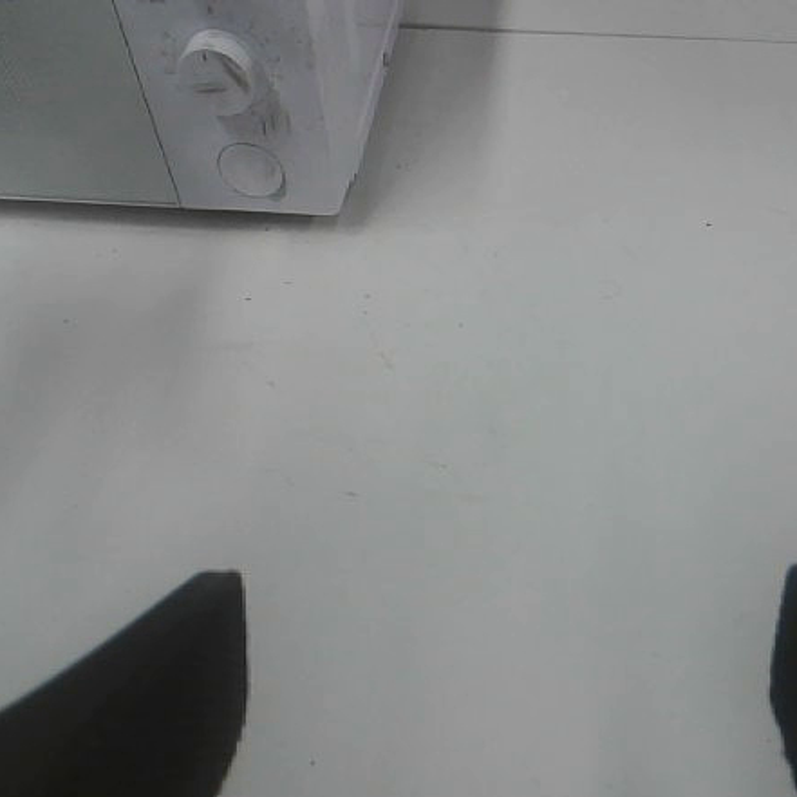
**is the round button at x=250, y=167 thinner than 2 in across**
Yes.

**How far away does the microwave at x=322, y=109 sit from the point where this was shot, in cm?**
~47.0 cm.

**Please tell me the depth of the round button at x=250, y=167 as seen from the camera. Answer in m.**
~0.499 m.

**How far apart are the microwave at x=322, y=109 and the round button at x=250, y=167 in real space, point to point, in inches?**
~2.3 in.

